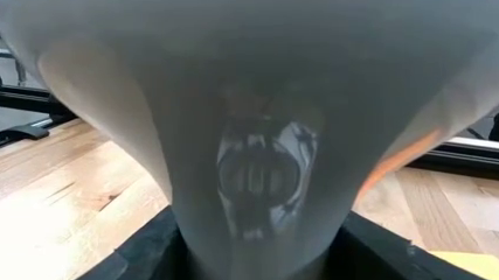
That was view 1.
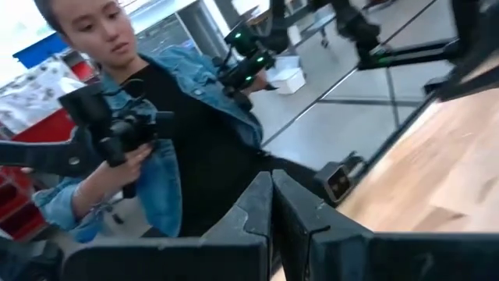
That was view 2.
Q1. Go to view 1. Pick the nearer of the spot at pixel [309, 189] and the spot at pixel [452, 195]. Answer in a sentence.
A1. The spot at pixel [309, 189] sits closer.

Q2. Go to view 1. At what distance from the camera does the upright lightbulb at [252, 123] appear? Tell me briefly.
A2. Roughly 5.6cm from the viewpoint.

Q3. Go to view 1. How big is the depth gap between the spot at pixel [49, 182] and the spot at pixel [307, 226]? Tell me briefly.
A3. Estimated 27.1cm.

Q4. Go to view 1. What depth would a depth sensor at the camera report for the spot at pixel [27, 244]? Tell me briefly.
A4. About 25.1cm.

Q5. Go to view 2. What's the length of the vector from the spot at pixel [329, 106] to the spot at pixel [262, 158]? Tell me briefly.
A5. Somewhere around 199.3cm.

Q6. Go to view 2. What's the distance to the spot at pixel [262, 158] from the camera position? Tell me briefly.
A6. Close to 70.3cm.

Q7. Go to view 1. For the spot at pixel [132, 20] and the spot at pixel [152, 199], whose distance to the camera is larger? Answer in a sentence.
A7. The spot at pixel [152, 199] is the more distant one.

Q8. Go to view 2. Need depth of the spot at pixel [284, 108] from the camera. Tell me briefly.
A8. Approximately 311.0cm.

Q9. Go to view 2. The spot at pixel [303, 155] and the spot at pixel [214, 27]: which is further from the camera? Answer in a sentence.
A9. The farther one is the spot at pixel [214, 27].

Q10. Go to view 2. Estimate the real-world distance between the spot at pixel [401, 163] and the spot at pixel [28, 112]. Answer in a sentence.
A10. They're about 334.2cm apart.

